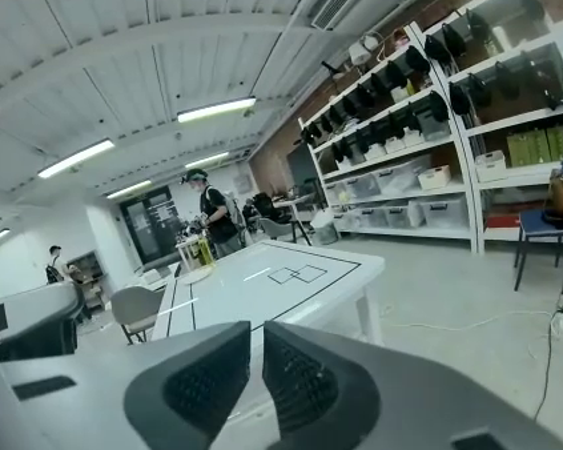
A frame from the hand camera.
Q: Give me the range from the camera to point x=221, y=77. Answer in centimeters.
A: I'd estimate 239.9 cm.
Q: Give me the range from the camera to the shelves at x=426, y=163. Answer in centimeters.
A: I'd estimate 188.6 cm.
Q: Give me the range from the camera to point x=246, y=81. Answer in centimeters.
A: I'd estimate 273.8 cm.
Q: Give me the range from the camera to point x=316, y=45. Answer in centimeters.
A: I'd estimate 234.3 cm.
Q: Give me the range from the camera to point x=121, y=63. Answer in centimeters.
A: I'd estimate 131.6 cm.
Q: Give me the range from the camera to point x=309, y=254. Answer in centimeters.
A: I'd estimate 70.7 cm.
